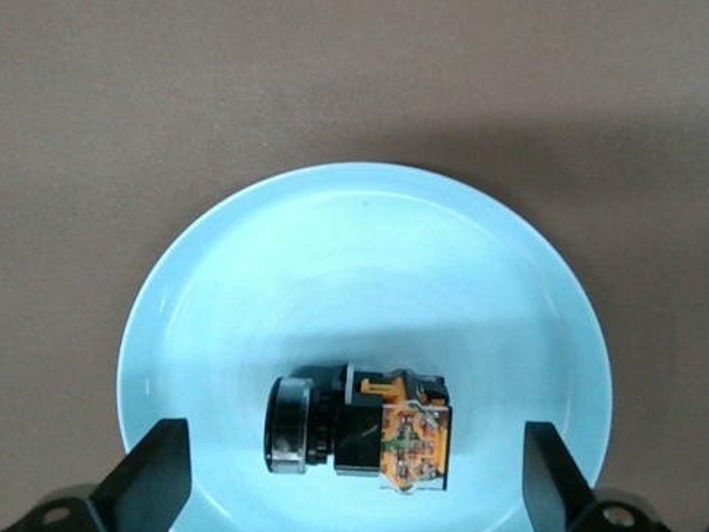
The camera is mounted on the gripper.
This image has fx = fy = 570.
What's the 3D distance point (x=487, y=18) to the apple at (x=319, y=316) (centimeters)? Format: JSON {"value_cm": null}
Measure point (x=389, y=314) to point (x=540, y=40), straight line. I need it in centimeters. Format: JSON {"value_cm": 11.8}
Distance of point (x=75, y=84) from the lens (centimeters)? Format: JSON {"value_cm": 21.9}
Check: the orange switch nearer than 10 centimetres to camera? Format: JSON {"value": false}
Find the blue plate. Give the pixel, then the depth in centimeters. Format: JSON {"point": [360, 249], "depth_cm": 21.8}
